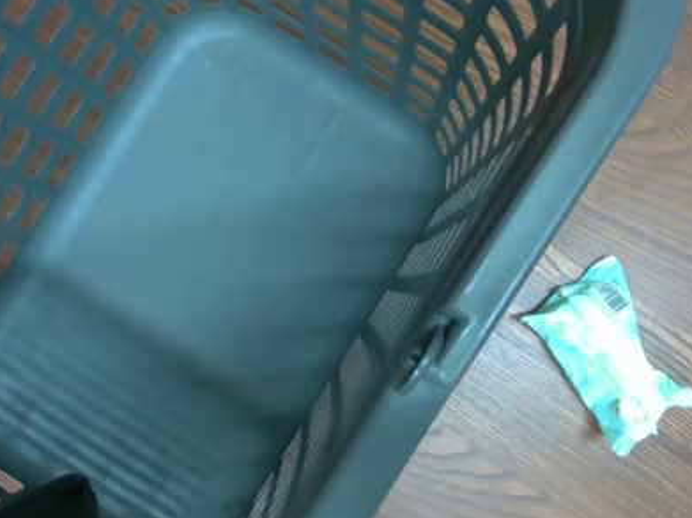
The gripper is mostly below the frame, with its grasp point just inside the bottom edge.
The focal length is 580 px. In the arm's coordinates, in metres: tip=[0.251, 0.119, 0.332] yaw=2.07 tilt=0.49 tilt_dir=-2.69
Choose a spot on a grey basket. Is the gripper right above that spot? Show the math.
Grey basket: at (199, 198)
Where the gripper would land: (382, 432)
Error right in the image ≈ -0.132 m
Error up in the image ≈ 0.121 m
Image right, in the arm's axes = (cos(yaw), sin(yaw)) = (cos(2.07), sin(2.07)) = (-0.479, 0.878)
Image up, in the arm's axes = (-sin(yaw), cos(yaw)) = (-0.878, -0.479)
Move = error right × image right + error up × image up = -0.132 × (-0.479, 0.878) + 0.121 × (-0.878, -0.479) = (-0.043, -0.174) m
New position = tip + move = (0.251, 0.119) + (-0.043, -0.174) = (0.208, -0.055) m
Length of the move = √((-0.043)² + (-0.174)²) = 0.179 m
Lined up (within 0.02 m)? 0.179 ≥ 0.02, so no
